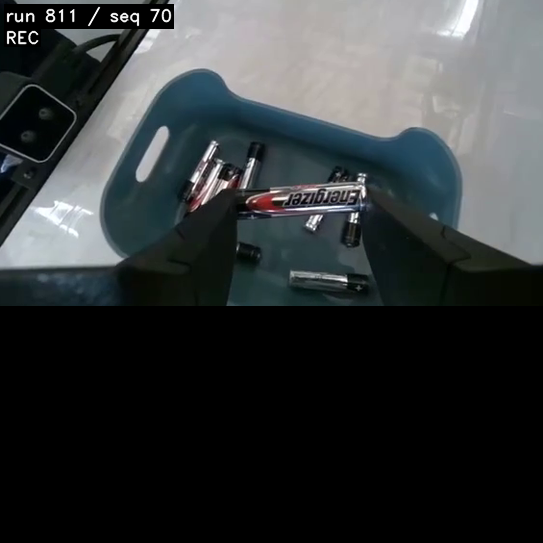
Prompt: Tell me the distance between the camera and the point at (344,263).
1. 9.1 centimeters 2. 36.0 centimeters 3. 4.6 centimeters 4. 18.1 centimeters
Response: 4

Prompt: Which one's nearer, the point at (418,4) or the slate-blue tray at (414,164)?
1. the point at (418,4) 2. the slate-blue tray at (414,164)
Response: 2

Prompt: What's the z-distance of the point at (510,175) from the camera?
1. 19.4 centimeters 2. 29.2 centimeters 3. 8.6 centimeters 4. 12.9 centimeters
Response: 1

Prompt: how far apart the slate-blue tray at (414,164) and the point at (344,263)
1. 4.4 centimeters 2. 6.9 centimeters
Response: 2

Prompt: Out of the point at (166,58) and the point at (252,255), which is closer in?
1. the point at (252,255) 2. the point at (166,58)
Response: 1

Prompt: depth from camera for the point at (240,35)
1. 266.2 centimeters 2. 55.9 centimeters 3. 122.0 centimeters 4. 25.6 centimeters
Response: 4

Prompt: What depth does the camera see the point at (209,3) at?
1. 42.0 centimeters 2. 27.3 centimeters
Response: 2

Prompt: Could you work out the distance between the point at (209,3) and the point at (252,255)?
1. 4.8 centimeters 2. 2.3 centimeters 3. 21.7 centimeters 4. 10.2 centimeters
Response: 3

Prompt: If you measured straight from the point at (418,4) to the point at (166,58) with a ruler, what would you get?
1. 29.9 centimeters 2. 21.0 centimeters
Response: 2

